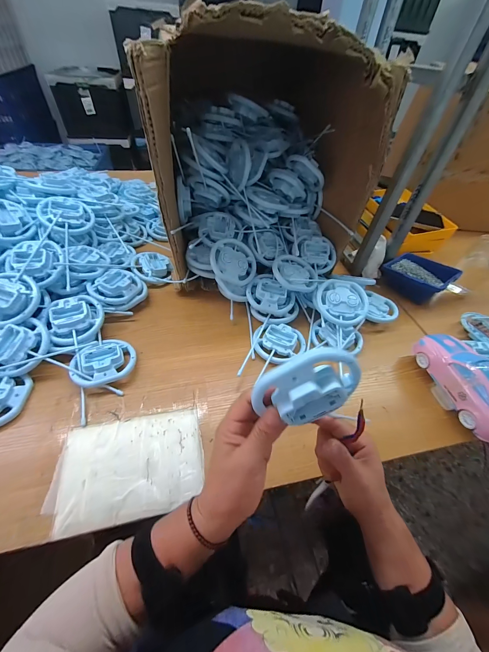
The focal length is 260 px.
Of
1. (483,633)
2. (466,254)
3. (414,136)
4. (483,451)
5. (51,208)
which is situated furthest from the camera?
(483,451)

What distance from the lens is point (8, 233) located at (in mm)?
524

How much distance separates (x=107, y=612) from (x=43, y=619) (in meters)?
0.067

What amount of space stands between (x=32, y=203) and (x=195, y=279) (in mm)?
384

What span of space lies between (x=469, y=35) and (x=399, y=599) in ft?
2.348

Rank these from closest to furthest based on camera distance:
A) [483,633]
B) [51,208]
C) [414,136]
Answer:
[414,136]
[51,208]
[483,633]

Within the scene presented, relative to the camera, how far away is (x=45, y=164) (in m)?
2.043

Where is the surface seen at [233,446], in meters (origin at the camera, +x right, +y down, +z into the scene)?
(-0.010, 0.114, 0.248)

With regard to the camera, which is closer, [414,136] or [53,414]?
[53,414]

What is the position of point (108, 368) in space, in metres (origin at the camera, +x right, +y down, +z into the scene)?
(-0.230, 0.072, 0.443)

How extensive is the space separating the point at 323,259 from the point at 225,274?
23.5cm

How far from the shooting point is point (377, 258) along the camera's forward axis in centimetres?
65.1

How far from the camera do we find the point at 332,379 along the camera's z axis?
22.5cm

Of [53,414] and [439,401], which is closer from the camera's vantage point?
[53,414]

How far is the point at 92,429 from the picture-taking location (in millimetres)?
407

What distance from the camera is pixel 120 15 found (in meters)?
1.837

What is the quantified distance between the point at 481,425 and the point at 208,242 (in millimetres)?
579

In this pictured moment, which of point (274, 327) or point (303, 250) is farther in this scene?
point (303, 250)

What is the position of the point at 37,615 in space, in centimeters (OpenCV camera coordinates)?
(-18.7, 26.1, 23.6)

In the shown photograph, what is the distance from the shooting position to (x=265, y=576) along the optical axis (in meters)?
0.887

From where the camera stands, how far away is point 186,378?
480mm

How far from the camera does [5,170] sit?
2.075ft

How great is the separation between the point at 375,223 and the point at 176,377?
0.545 metres
